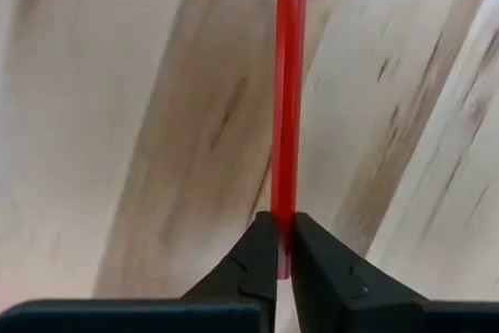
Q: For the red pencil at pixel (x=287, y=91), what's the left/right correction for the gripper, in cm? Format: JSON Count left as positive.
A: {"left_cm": 0.2}
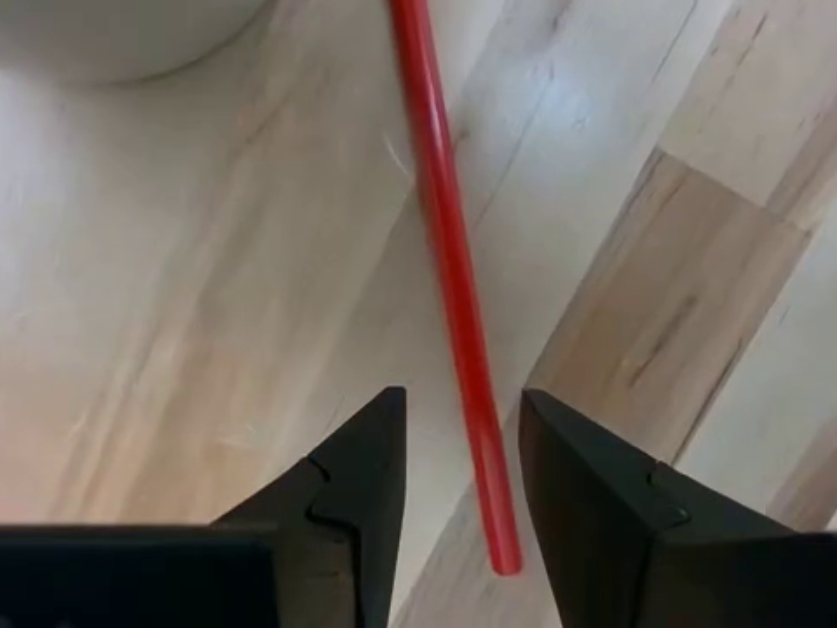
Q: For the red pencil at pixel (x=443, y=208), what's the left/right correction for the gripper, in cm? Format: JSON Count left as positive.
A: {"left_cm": 0.5}
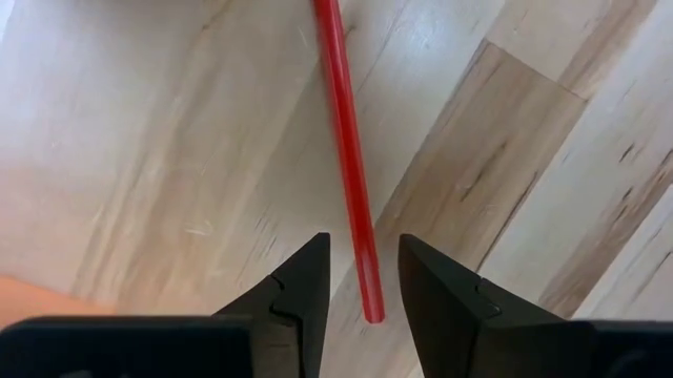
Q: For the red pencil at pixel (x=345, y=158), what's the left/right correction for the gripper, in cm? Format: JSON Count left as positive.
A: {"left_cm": 0.8}
